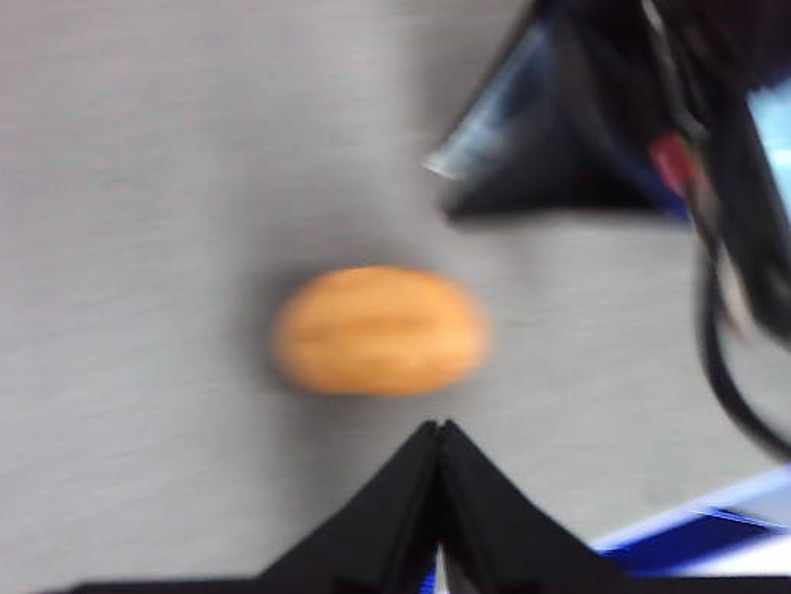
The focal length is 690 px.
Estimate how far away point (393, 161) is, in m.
0.393
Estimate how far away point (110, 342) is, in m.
0.354
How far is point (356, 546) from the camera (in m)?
0.085
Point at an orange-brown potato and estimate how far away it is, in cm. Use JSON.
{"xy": [374, 330], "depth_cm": 30.1}
